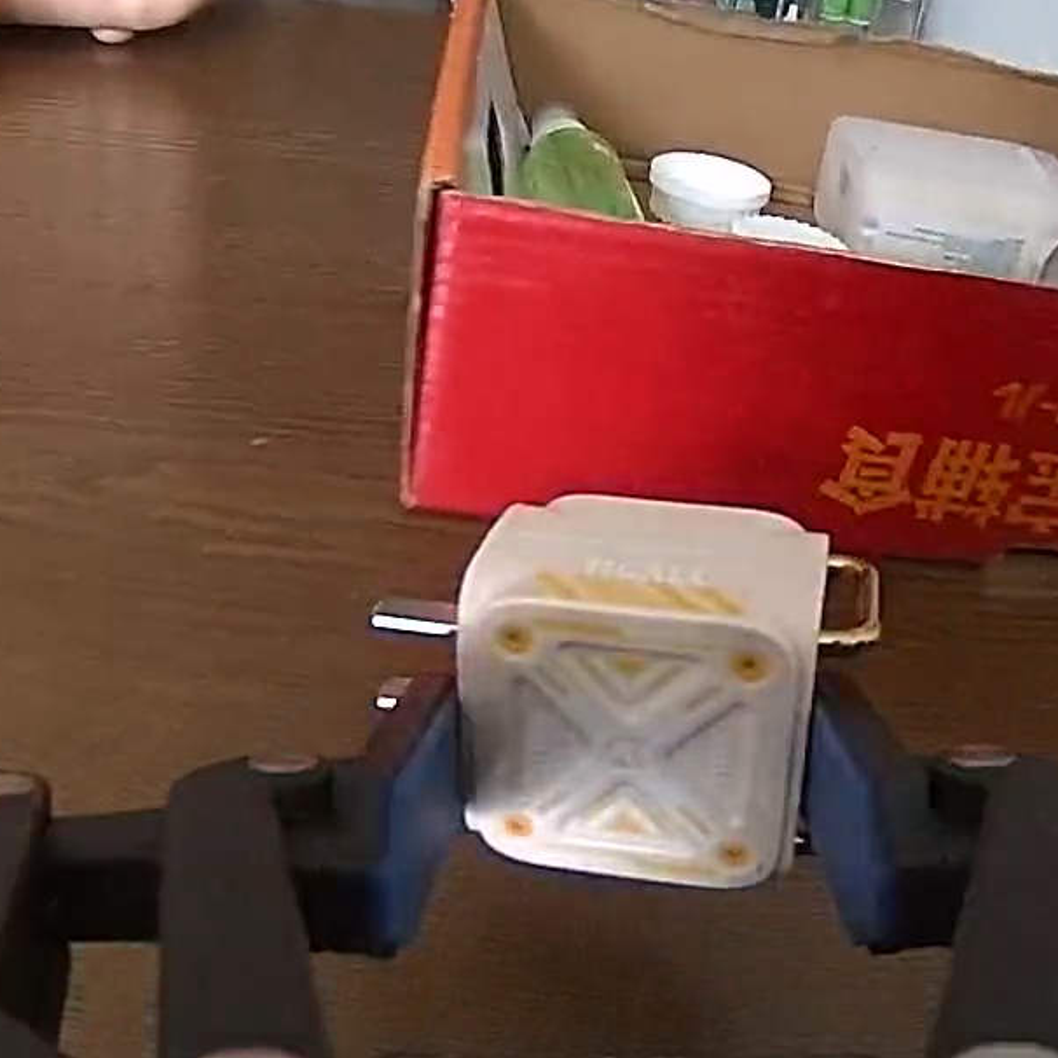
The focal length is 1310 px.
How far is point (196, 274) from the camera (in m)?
0.34
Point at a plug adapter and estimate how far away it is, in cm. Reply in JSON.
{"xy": [629, 702], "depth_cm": 13.6}
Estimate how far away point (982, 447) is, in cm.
26.5
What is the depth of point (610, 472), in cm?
26.2
